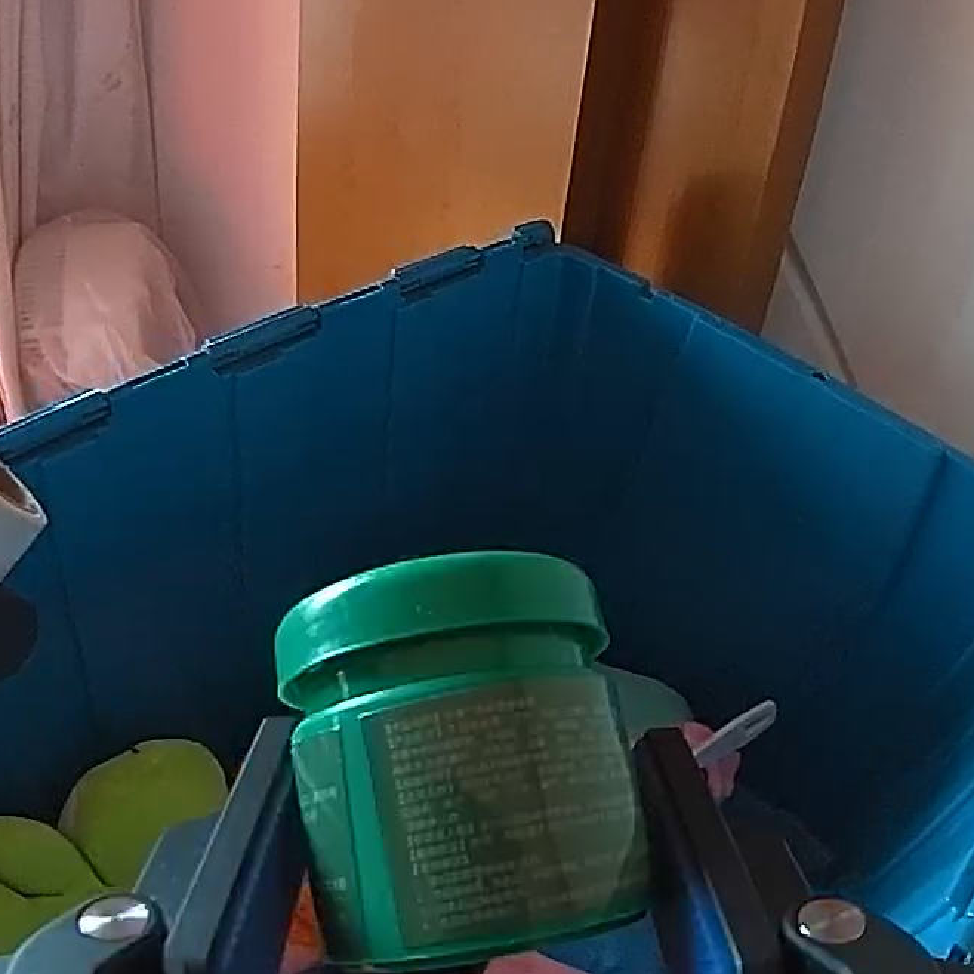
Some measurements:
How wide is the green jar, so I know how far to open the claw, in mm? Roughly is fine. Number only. 37
